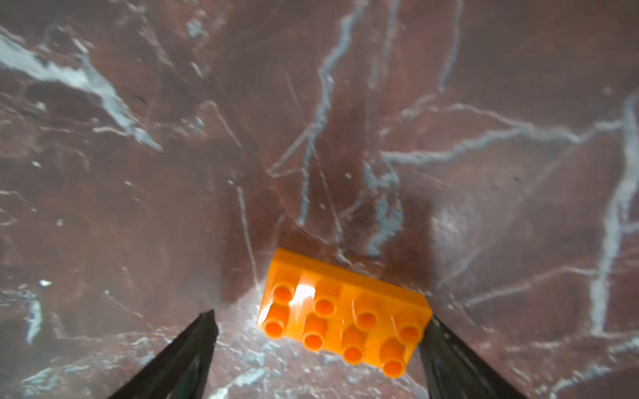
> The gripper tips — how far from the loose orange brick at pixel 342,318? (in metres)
Approximately 0.016m
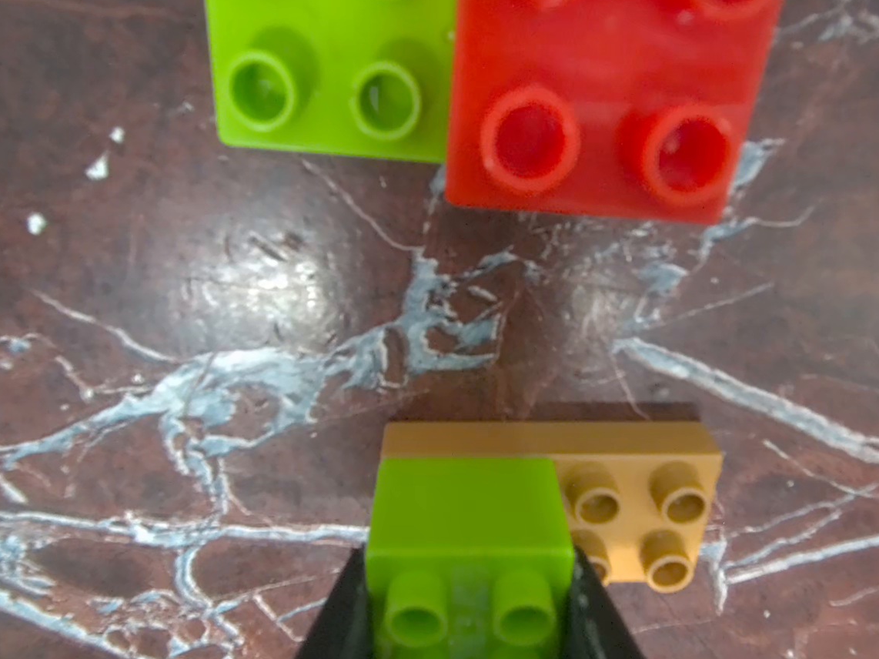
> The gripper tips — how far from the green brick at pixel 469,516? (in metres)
Approximately 0.018m
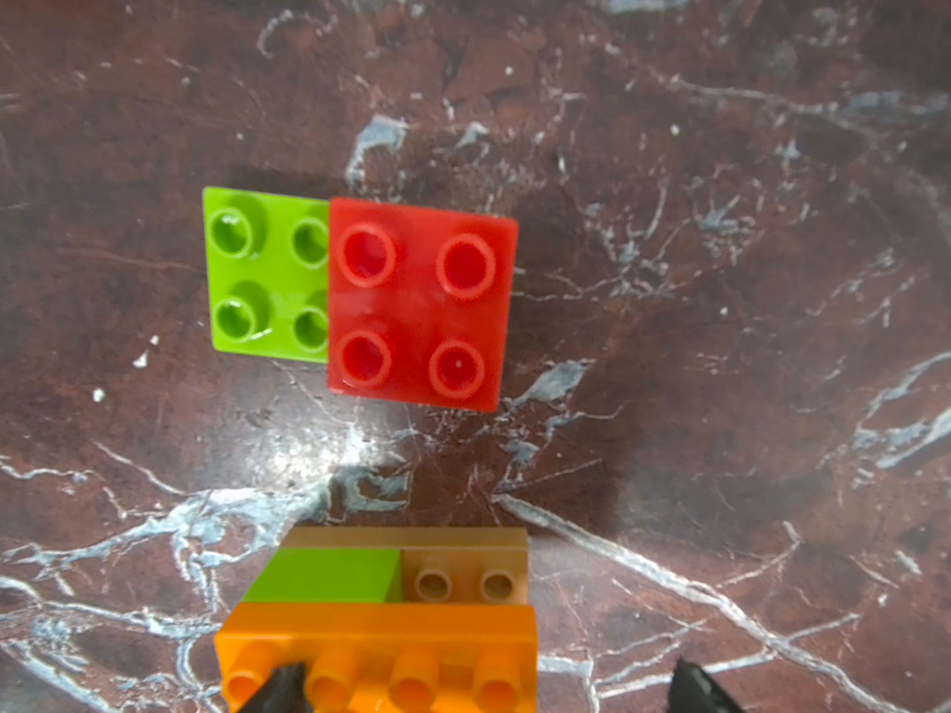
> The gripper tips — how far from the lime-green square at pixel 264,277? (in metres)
Approximately 0.091m
